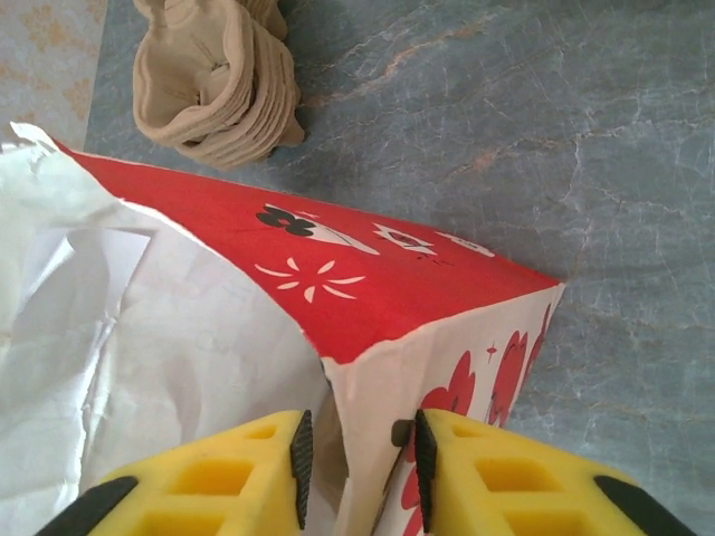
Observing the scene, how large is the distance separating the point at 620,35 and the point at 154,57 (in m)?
0.332

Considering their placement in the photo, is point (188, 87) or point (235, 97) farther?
point (188, 87)

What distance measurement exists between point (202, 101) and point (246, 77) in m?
0.079

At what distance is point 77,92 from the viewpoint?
2.090 feet

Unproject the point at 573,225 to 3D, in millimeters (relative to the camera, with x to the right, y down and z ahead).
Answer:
(137, -26, 282)

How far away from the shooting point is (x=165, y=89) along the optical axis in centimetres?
33.8

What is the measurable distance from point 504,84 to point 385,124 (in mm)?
95

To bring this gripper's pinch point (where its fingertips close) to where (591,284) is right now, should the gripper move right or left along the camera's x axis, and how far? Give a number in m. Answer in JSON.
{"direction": "right", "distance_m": 0.145}

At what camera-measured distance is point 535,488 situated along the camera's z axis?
0.222 ft

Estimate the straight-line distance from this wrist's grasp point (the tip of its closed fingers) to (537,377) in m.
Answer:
0.232

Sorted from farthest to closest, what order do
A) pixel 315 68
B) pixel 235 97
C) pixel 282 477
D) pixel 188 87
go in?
pixel 315 68 → pixel 188 87 → pixel 235 97 → pixel 282 477

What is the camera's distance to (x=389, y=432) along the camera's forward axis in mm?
81

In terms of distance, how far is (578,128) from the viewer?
11.12 inches

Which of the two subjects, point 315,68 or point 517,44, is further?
point 315,68

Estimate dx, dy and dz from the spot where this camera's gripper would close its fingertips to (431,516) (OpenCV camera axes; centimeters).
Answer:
(1.2, 1.0, -1.6)

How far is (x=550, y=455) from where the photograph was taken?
2.70 inches

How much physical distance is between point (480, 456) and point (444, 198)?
0.898 feet

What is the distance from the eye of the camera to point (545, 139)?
0.959ft

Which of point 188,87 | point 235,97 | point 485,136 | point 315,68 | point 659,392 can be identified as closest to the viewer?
point 659,392

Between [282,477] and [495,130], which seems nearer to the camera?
[282,477]

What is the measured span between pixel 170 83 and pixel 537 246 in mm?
304

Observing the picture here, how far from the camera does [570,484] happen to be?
6.0cm

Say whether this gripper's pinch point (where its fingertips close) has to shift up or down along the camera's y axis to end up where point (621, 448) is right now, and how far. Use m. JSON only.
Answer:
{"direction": "down", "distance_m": 0.077}

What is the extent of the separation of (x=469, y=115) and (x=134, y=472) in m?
0.312

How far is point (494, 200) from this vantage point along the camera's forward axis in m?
0.308

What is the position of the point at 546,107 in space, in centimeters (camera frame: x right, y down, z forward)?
(12.5, -10.6, 29.2)

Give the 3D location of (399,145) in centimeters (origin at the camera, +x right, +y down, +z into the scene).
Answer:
(3.0, -9.4, 34.7)
